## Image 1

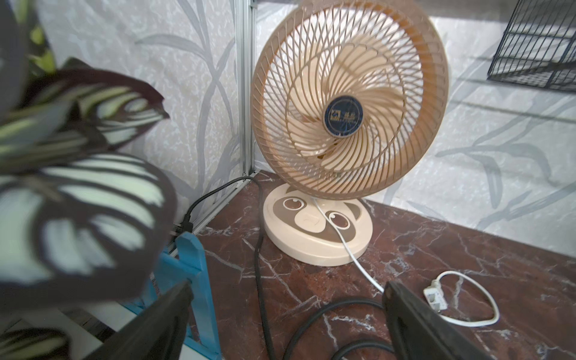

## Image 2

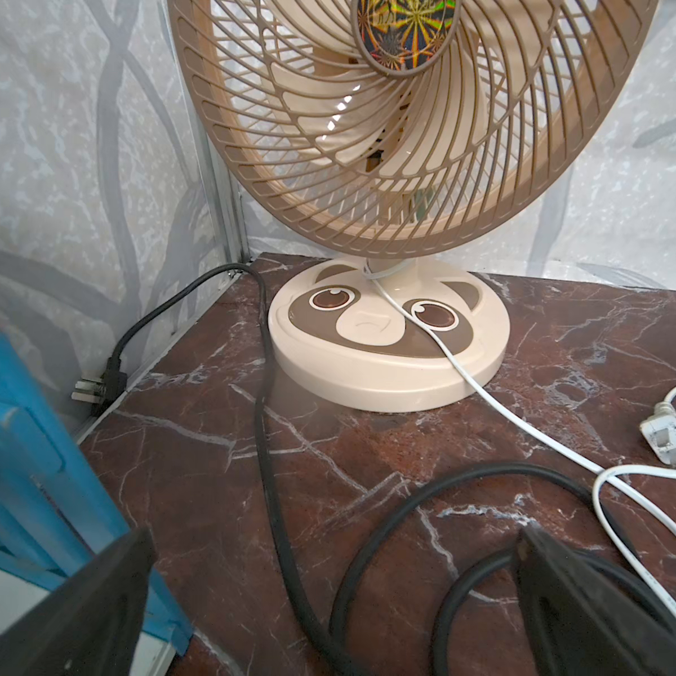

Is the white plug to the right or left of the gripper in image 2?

Right.

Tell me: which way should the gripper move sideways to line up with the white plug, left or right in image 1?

Right.

